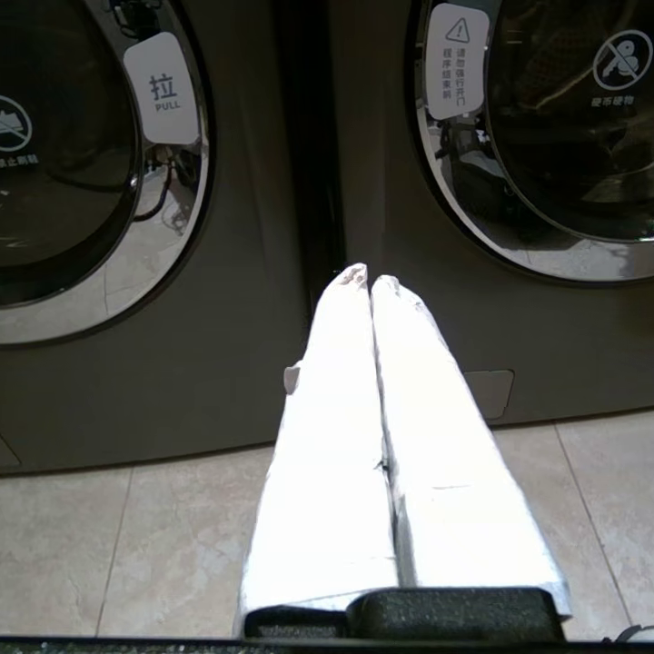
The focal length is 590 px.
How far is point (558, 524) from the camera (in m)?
0.796
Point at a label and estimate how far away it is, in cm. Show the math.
Pixel: (154, 57)
Opposite edges: (148, 39), (177, 143)
Size in pixels = √((177 − 148)² + (143 − 39)²) = 108 px
Physical size ≈ 9.4 cm
Depth = focal length × physical size ÷ size in pixels = 590 × 9.4 ÷ 108 = 51.4 cm
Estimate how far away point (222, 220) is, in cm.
64.6
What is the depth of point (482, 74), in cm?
53.8
